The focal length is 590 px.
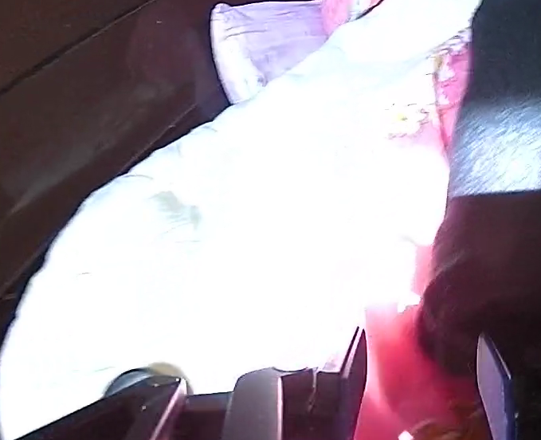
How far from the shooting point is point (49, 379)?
27.9cm

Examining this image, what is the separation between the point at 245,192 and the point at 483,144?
0.557 ft

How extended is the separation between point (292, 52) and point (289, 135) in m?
0.240

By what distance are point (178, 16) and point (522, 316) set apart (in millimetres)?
482

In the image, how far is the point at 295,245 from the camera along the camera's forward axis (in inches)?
11.14

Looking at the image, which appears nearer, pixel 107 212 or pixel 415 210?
pixel 415 210

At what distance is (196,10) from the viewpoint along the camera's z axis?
1.838ft

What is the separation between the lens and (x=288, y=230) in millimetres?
294

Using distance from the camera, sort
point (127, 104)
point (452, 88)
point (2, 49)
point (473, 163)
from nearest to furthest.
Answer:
point (473, 163) < point (452, 88) < point (2, 49) < point (127, 104)

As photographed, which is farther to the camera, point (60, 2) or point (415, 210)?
point (60, 2)

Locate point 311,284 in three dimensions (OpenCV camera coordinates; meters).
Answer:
(0.017, 0.028, 0.258)

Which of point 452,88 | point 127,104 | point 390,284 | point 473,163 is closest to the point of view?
point 473,163

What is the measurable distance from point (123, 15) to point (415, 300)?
1.294 ft

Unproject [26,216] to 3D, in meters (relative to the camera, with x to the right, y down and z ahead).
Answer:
(-0.185, -0.001, 0.421)

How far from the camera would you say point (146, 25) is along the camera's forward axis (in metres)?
0.515

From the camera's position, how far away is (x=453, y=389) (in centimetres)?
19.1

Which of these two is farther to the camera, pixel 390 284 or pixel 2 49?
pixel 2 49

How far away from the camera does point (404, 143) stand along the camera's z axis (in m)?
0.300

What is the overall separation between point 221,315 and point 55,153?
253 mm

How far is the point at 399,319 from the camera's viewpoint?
222 mm

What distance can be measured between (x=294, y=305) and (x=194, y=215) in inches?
4.23

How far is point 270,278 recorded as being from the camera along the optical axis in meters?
0.270

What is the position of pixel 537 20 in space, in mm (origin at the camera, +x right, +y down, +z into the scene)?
(110, -85, 223)
